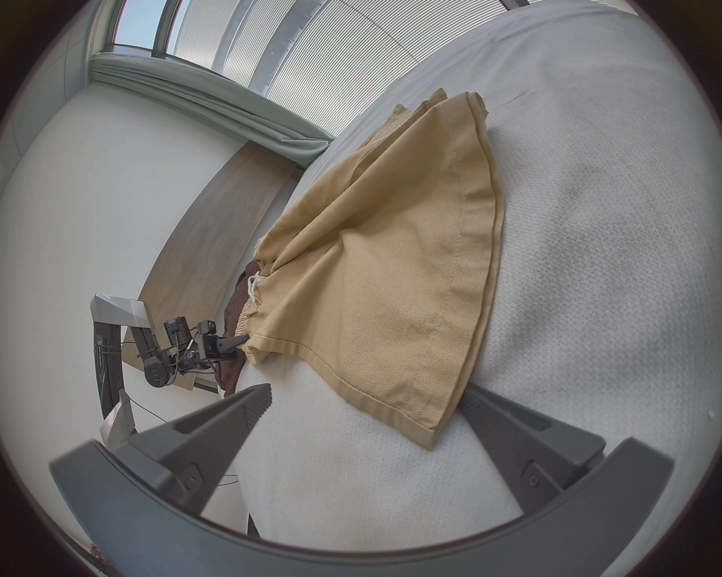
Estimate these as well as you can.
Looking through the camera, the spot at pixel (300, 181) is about 111.5 cm away.
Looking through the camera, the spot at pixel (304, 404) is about 14.5 cm away.
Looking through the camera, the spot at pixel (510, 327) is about 6.1 cm away.
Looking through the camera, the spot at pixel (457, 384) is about 6.9 cm away.
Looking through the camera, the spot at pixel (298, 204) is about 22.3 cm away.
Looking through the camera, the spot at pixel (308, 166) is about 117.3 cm away.
